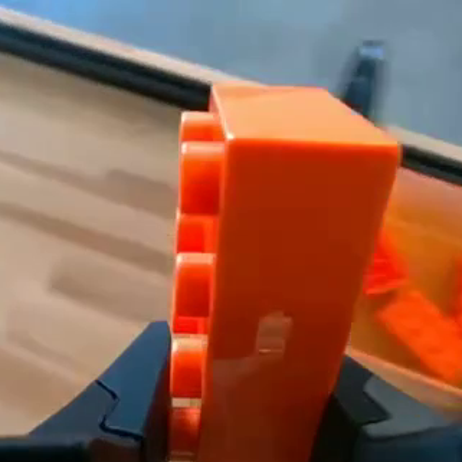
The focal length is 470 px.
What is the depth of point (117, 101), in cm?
41.1
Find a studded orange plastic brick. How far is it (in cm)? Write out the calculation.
Location: (431, 333)
Edges: (414, 353), (448, 318)
Size in pixels = √((448 − 414)² + (353 − 318)²) = 49 px
Physical size ≈ 3.5 cm
Depth = focal length × physical size / size in pixels = 470 × 3.5 / 49 = 33.6 cm
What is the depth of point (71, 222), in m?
0.390
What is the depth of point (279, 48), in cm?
140.3
